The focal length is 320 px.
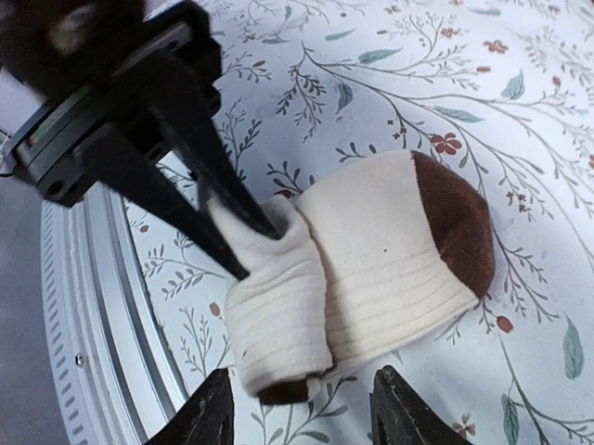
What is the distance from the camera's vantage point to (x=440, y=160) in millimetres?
144

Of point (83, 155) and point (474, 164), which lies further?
point (474, 164)

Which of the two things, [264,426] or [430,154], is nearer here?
[264,426]

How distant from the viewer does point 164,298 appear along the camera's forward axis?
0.557 ft

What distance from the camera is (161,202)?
10.1 centimetres

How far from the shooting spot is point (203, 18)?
10.6 centimetres

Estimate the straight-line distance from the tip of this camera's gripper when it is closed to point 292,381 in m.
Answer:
0.006

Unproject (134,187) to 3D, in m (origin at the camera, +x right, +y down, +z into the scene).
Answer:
(-0.055, -0.011, 0.096)

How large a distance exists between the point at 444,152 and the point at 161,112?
12.9cm

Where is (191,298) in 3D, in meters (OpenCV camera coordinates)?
(-0.058, 0.043, 0.163)

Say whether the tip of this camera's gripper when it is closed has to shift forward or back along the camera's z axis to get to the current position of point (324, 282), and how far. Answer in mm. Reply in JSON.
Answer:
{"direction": "forward", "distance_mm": 26}

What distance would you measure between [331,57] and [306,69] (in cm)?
2.0

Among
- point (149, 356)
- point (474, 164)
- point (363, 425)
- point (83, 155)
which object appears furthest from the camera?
point (149, 356)

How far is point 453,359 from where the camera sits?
0.107 meters

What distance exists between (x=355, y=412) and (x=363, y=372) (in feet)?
0.057

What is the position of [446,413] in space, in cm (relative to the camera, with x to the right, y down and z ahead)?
(5.8, 7.5, 9.8)

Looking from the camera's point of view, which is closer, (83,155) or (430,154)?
(83,155)

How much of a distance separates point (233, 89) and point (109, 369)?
220 millimetres

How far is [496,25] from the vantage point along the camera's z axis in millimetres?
168

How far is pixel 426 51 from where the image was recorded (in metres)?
0.178

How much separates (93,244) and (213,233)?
0.172 m

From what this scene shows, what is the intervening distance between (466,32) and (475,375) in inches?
8.32

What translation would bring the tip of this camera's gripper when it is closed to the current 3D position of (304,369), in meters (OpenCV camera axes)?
(0.001, -0.003, 0.003)

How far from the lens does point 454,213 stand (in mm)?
103

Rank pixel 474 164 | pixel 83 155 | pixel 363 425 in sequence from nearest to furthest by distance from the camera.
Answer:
pixel 83 155 < pixel 363 425 < pixel 474 164

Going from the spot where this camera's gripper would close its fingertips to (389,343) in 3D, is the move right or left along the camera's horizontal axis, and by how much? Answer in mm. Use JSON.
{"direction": "right", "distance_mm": 33}

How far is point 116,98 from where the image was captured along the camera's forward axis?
91 millimetres
